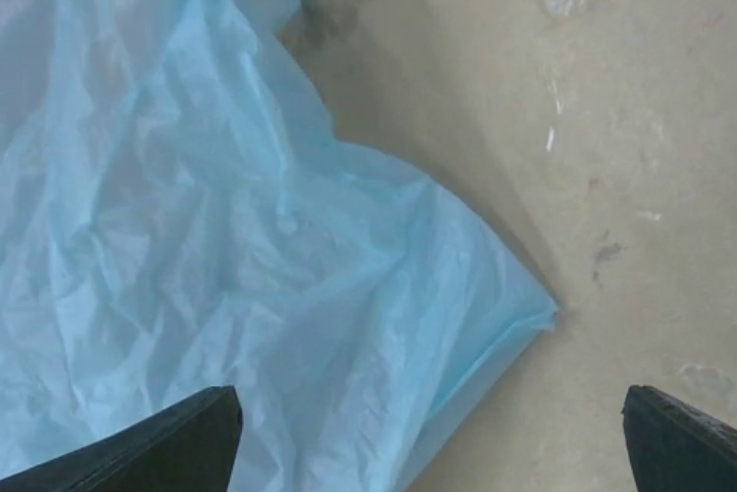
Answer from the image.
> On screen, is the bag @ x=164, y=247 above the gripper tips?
yes
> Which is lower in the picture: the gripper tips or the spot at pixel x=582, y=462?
the spot at pixel x=582, y=462
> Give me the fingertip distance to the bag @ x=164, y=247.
roughly 128 millimetres
